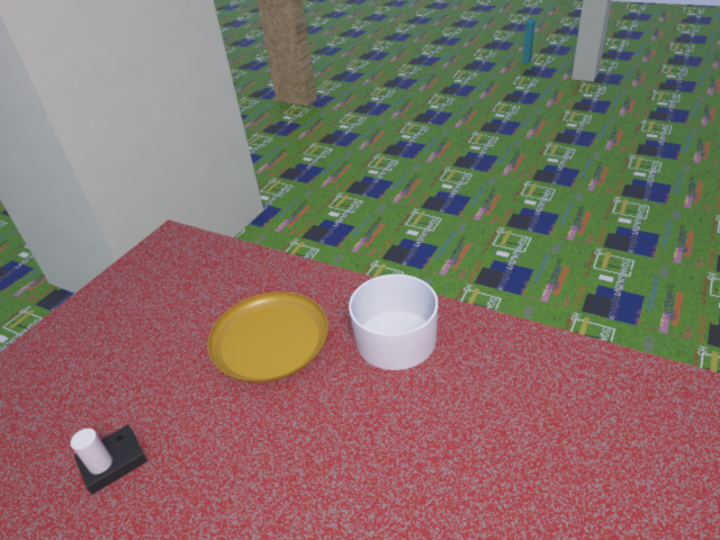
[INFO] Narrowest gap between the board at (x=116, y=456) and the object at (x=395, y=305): 280 millimeters
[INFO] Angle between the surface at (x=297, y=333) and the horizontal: 0 degrees
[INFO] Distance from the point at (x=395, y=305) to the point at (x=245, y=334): 210 millimeters
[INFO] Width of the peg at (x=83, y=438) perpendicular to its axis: 26 millimeters
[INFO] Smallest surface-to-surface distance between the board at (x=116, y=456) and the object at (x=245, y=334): 120 millimeters
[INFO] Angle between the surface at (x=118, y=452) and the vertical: 90 degrees
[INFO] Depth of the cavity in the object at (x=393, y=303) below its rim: 63 millimeters
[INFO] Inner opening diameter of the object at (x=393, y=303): 106 millimeters
